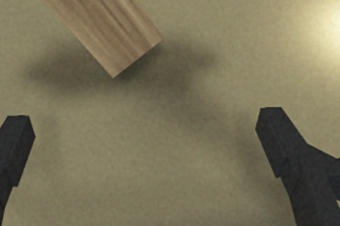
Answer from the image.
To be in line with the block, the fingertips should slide 2.0 centimeters left.
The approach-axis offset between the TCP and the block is 1.9 centimeters.
